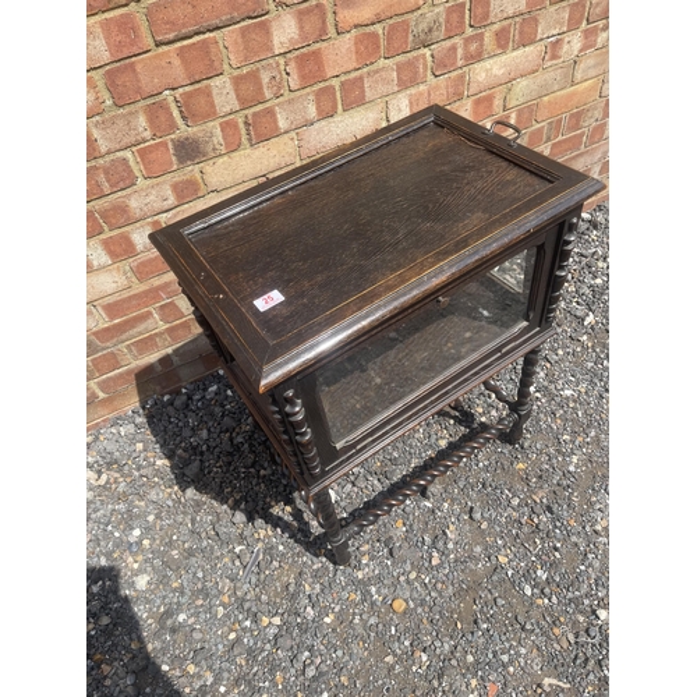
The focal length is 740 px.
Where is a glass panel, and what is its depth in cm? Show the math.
Position in the image: (423, 346)
Endpoints: (325, 413), (534, 259)
Apparent span = sqrt((534 - 325)^2 + (413 - 259)^2) = 260 px
Actual span ≈ 41.4 cm
Depth = focal length * actual span / apparent span = 740 * 41.4 / 260 = 117.8 cm
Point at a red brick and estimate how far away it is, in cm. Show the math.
Position in the image: (163, 70)
Endpoints: (108, 87), (219, 53)
Apparent span = sqrt((219 - 108)^2 + (87 - 53)^2) = 116 px
Actual span ≈ 19.3 cm
Depth = focal length * actual span / apparent span = 740 * 19.3 / 116 = 123.1 cm
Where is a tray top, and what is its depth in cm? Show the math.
Position in the image: (356, 237)
Endpoints: (197, 304), (573, 170)
Apparent span = sqrt((573 - 197)^2 + (304 - 170)^2) = 399 px
Actual span ≈ 58.4 cm
Depth = focal length * actual span / apparent span = 740 * 58.4 / 399 = 108.3 cm
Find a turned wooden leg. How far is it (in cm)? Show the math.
Position in the image: (524, 395)
Endpoints: (515, 442), (534, 349)
Apparent span = sqrt((534 - 515)^2 + (442 - 349)^2) = 95 px
Actual span ≈ 18.7 cm
Depth = focal length * actual span / apparent span = 740 * 18.7 / 95 = 145.7 cm
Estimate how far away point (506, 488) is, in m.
1.487
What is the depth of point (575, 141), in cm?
185.4
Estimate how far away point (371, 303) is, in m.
0.979
